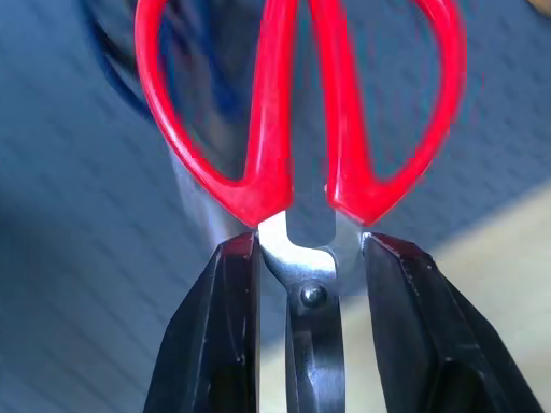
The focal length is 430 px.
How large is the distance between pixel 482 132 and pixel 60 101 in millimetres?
270

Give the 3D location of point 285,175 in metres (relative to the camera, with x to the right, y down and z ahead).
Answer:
(0.002, -0.007, 0.102)

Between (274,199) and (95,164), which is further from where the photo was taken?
(95,164)

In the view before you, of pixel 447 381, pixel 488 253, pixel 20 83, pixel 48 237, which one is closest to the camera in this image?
pixel 447 381

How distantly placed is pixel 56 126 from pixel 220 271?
171 mm

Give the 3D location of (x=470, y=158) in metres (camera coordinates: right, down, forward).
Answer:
(0.142, -0.035, 0.308)

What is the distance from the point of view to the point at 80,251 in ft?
0.82

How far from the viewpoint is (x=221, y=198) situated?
0.10 m

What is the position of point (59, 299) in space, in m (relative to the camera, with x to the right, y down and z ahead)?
(-0.134, 0.058, 0.262)

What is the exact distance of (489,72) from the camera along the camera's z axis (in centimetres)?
28.0

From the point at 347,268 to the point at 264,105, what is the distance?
0.04m

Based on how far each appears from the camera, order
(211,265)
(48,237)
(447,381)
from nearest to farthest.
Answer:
(447,381) < (211,265) < (48,237)

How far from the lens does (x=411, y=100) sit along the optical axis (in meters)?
0.27

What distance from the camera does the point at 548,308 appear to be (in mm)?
276

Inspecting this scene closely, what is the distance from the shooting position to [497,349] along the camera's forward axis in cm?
6.8

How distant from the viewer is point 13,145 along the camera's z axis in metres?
0.21

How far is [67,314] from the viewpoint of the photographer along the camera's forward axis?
26.9 cm

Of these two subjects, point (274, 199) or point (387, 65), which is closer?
point (274, 199)

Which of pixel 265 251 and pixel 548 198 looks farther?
pixel 548 198

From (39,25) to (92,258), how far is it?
13.1 cm

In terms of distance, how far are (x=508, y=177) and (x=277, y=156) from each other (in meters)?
0.29

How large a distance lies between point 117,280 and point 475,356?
9.53 inches

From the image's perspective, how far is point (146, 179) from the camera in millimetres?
241
